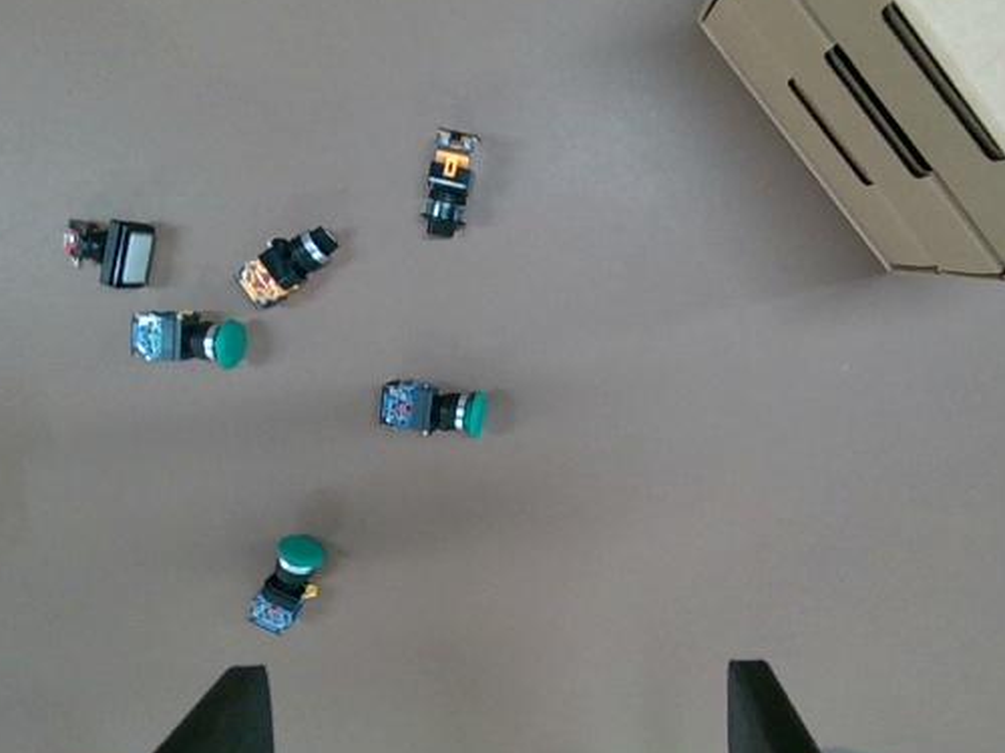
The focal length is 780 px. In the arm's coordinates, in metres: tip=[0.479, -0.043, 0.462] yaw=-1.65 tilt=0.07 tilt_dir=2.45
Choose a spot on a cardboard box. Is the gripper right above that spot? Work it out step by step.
Cardboard box: at (963, 69)
Where the gripper would land: (556, 364)
Offset right in the image ≈ 0.188 m
Offset up in the image ≈ 0.166 m
Image right, in the arm's axes = (cos(yaw), sin(yaw)) = (cos(-1.65), sin(-1.65)) = (-0.079, -0.997)
Image up, in the arm's axes = (-sin(yaw), cos(yaw)) = (0.997, -0.079)
Move = offset right * image right + offset up * image up = 0.188 * (-0.079, -0.997) + 0.166 * (0.997, -0.079) = (0.151, -0.201) m
Target = tip + move = (0.479, -0.043) + (0.151, -0.201) = (0.630, -0.244) m
Length of the move = sqrt(0.151^2 + (-0.201)^2) = 0.251 m
Lined up (within 0.02 m)? 0.251 >= 0.02, so no
